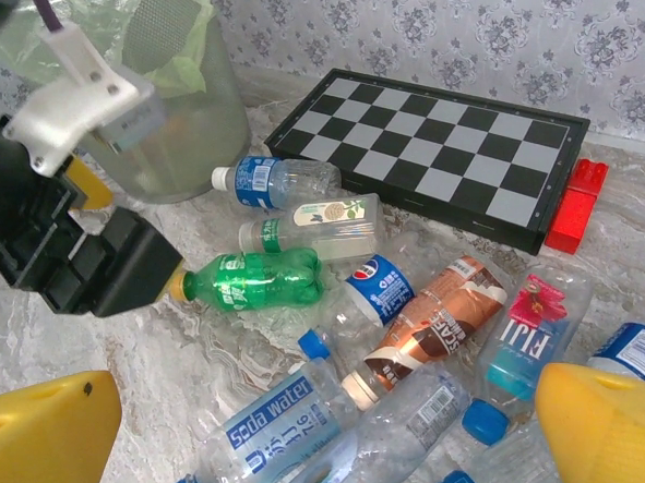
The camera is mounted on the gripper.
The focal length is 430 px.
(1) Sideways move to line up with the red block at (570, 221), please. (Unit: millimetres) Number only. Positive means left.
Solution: -249
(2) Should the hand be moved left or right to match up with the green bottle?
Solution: left
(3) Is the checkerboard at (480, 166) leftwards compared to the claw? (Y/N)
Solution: N
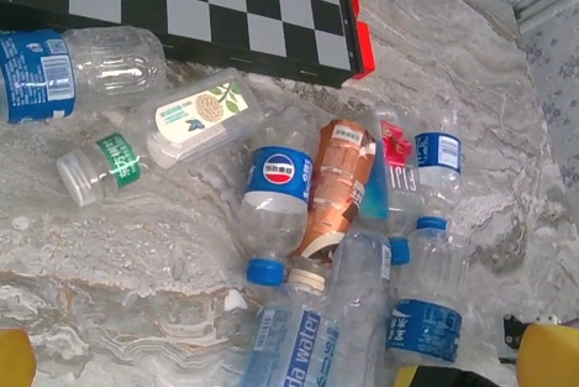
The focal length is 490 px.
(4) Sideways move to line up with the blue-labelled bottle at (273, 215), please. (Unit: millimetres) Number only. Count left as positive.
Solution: -1
